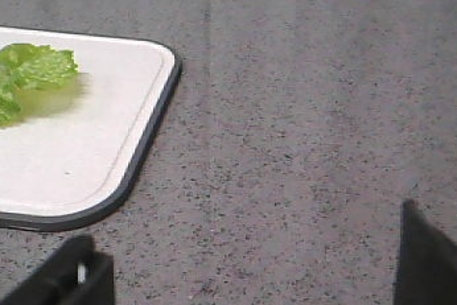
Which direction and how far sideways to align the fingertips with the white cutting board at <56, 170> in centimetres? Answer in JSON. Use signs: + is left.
=> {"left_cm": 12.5}
What's the remaining forward stroke to the white cutting board at <56, 170> in centimetres? Answer in JSON.
=> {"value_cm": 28.3}
